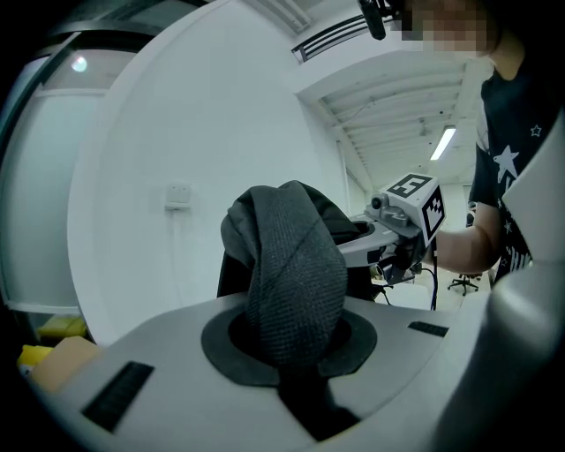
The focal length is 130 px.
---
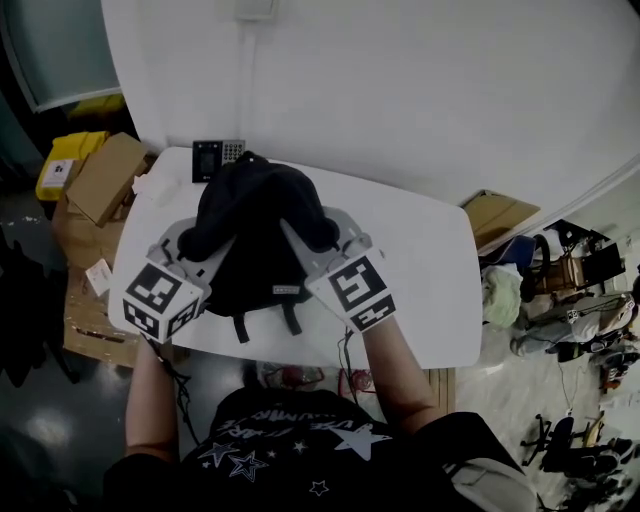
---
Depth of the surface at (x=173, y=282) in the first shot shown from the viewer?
approximately 350 millimeters
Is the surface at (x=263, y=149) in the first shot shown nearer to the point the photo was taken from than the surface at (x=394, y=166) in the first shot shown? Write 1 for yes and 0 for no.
1
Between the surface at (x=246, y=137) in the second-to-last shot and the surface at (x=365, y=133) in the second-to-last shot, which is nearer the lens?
the surface at (x=246, y=137) in the second-to-last shot
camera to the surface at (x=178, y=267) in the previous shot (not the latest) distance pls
approximately 372 millimeters
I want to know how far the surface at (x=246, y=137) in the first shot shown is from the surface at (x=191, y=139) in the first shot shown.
approximately 287 millimeters
